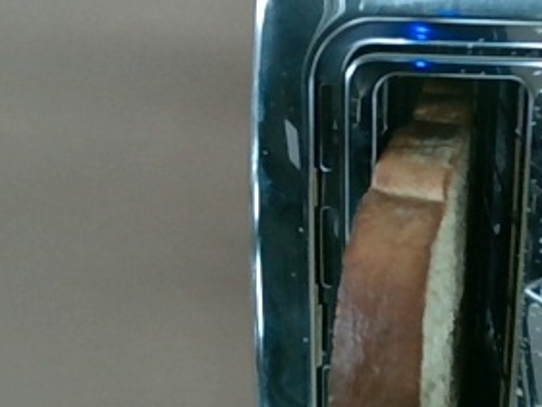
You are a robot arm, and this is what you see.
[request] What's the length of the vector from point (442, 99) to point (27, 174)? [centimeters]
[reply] roughly 27.1 centimetres
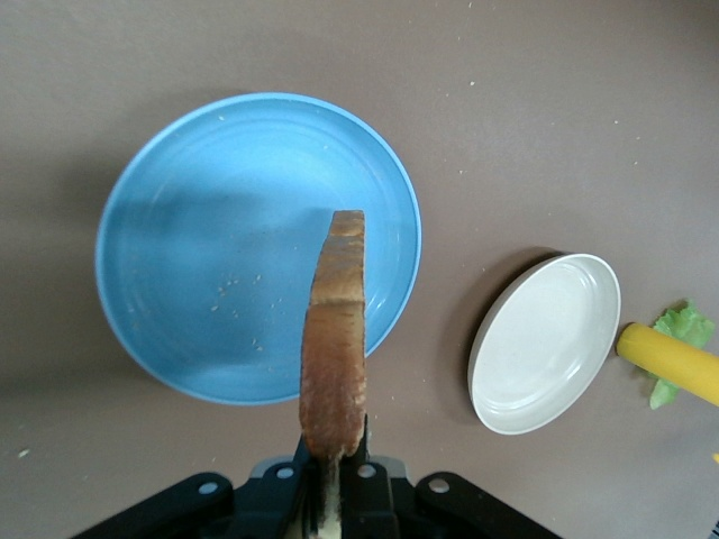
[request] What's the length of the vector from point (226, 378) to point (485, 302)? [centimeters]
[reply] roughly 24.7 centimetres
